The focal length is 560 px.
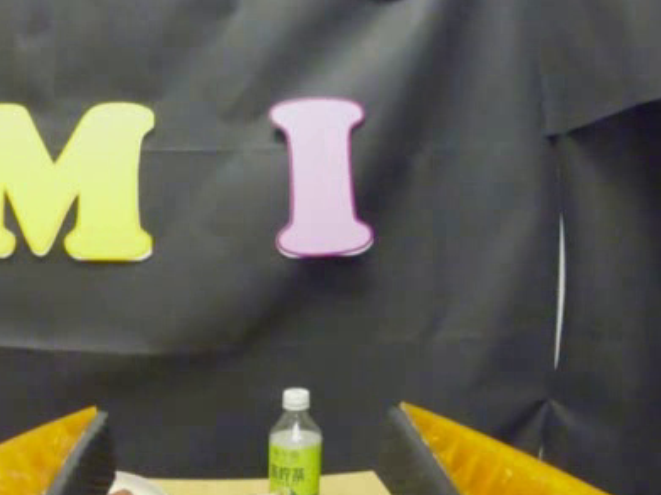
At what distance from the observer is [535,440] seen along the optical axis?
98.3cm

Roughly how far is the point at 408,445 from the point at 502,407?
93.2 centimetres

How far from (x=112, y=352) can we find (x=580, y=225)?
85.4 cm

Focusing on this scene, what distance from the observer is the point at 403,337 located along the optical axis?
37.13 inches

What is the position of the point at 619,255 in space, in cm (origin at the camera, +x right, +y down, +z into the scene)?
(49.9, 2.6, 84.4)

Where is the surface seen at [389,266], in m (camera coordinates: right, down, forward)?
(0.103, 0.037, 0.944)

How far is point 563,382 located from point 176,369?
714 mm

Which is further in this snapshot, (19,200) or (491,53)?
(491,53)

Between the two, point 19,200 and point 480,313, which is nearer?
point 19,200

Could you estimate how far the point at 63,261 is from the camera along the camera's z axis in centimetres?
82.4

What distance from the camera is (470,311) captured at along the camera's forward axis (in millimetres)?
959

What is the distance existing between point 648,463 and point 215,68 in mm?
1083

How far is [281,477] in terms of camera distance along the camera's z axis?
1.911 ft

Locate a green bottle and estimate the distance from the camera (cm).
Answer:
(294,480), 58.0 cm

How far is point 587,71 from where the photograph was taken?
0.862m

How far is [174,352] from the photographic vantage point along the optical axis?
86.4 centimetres

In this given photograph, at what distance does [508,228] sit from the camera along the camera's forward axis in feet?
3.184
